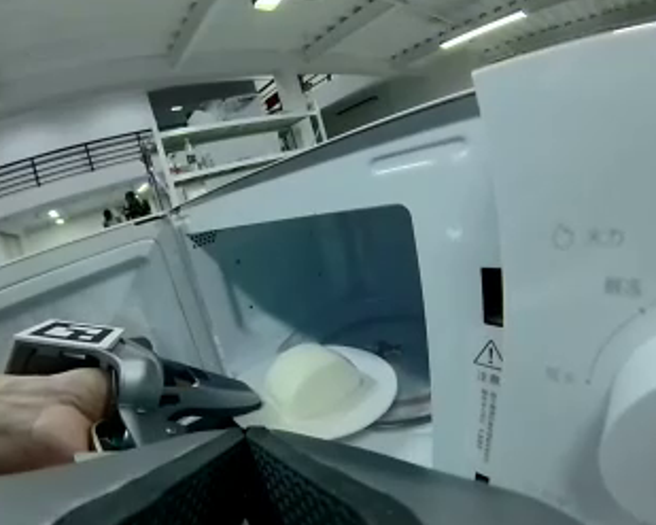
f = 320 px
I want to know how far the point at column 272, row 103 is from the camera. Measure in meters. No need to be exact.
4.27m

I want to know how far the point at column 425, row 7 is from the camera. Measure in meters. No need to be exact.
3.46m

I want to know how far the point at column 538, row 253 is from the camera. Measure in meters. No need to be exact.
0.08m

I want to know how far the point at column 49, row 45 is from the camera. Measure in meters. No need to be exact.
1.87m

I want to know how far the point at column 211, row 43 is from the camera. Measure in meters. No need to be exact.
3.16m

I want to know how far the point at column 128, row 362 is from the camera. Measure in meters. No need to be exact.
0.16m

